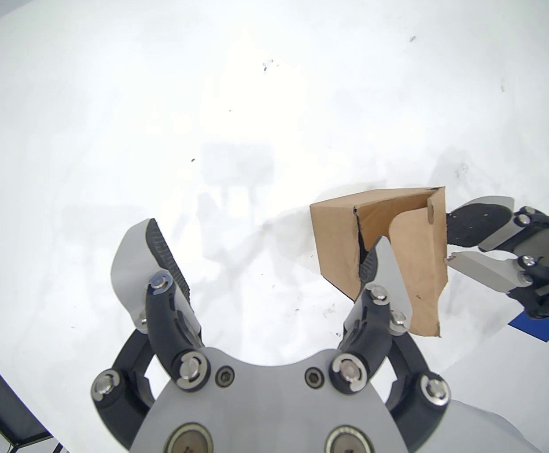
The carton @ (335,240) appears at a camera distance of 18 centimeters.
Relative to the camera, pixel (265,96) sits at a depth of 20 centimeters.
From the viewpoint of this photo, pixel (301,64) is 21 centimeters away.
